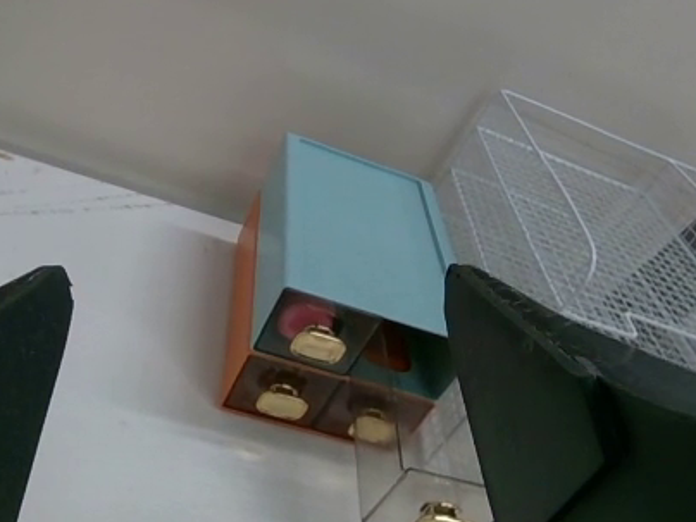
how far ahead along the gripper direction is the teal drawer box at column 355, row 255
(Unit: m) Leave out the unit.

0.229

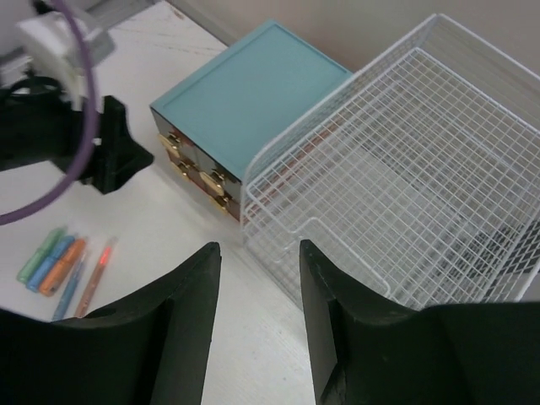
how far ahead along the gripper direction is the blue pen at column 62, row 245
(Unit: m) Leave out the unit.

0.176

